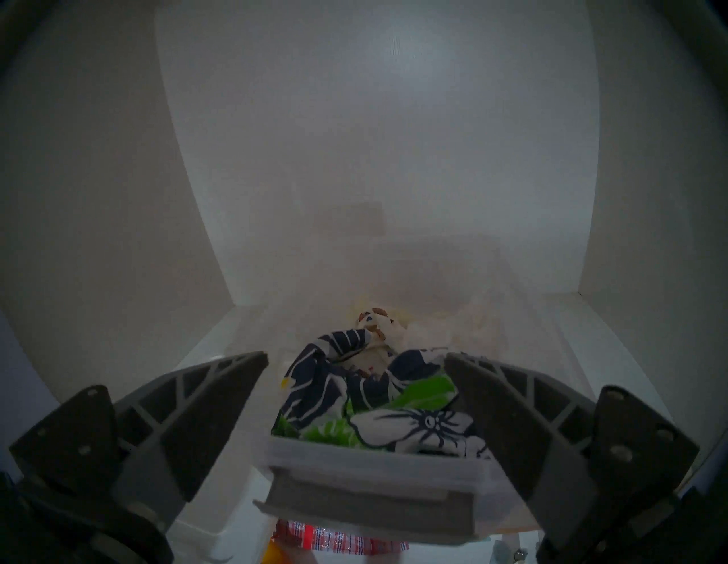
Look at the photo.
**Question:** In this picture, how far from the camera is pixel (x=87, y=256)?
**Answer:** ~41.0 cm.

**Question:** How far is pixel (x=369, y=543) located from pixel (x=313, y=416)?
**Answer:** ~15.9 cm.

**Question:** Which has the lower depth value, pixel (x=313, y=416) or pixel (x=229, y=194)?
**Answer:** Pixel (x=313, y=416).

